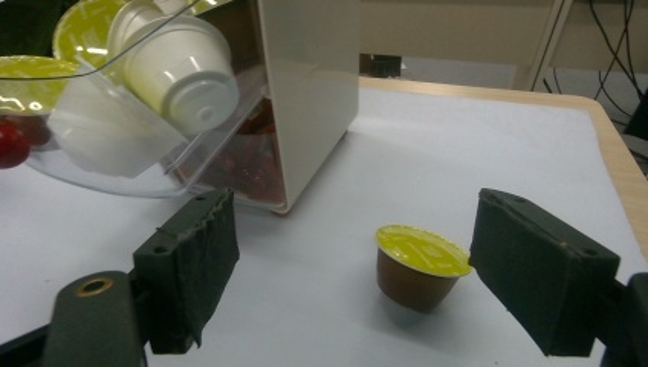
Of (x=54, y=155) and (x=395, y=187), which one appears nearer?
(x=54, y=155)

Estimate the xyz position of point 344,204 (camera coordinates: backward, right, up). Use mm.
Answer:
(-264, 17, -16)

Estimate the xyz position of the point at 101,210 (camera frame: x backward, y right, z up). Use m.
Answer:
(-0.274, -0.184, -0.022)

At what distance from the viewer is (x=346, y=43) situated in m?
0.266

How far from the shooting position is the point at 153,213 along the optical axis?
0.877ft

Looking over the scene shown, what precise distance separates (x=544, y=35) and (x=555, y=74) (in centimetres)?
55.5

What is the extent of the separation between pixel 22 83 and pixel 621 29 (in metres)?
1.686

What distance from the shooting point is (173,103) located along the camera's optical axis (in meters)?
0.139

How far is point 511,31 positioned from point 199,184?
60.58 inches

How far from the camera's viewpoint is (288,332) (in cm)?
18.3

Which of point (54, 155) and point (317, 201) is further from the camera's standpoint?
point (317, 201)

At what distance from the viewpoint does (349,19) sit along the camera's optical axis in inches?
10.35

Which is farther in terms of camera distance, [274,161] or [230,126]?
[274,161]

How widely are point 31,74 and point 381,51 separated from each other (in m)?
1.625

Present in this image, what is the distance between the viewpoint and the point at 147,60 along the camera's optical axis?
0.456ft

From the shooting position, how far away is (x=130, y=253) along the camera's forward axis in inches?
9.22

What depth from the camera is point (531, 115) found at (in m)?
0.363

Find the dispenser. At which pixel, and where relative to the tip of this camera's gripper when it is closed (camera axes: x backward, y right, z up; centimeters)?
(311,92), offset (-11.1, -1.7, 6.8)

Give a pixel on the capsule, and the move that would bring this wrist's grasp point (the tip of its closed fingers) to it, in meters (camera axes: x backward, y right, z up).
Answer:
(419, 268), offset (-0.047, 0.037, -0.034)
